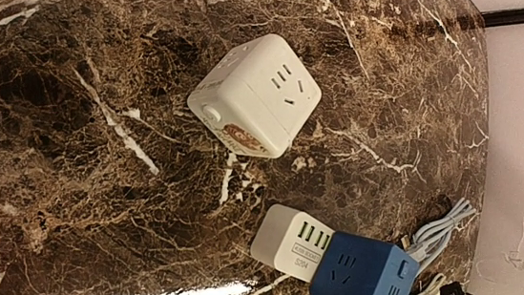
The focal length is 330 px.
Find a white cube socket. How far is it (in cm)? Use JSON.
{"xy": [255, 97], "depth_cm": 18.0}
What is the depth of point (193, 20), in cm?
21.3
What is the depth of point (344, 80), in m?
0.306
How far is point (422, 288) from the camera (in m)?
0.462
